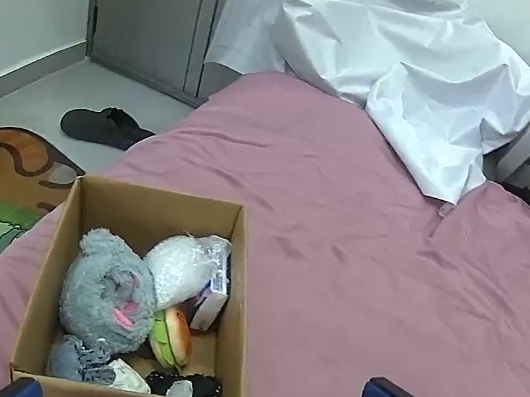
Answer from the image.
Measure the width of the grey plush toy seen at (110,291) from the image. I need it in meters. -> 0.076
How wide is the burger-shaped plush seen at (171,338), so I know how far to open the claw? I need it in meters. -> 0.034
Could you tell me how long the burger-shaped plush seen at (171,338) is in the real world? I need it in meters. -> 0.050
Which is farther out, the grey plush toy seen at (110,291) or the pink bedsheet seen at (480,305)? -> pink bedsheet
